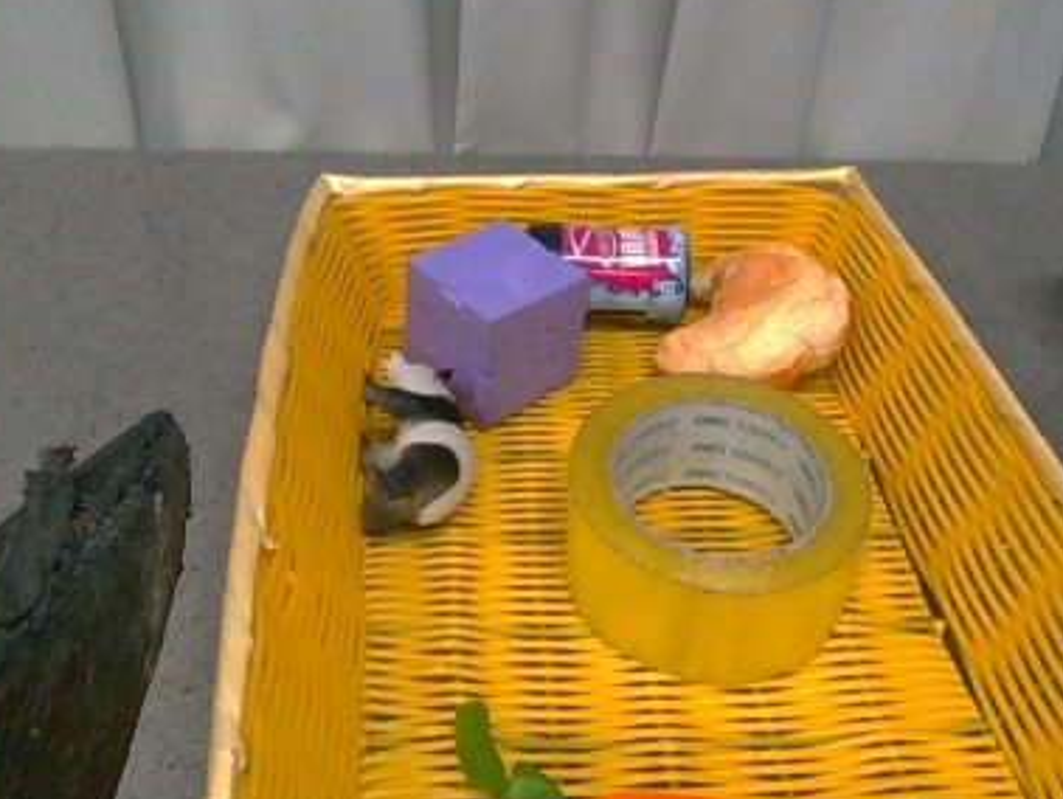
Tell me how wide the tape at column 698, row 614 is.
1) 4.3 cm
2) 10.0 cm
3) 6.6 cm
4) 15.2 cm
2)

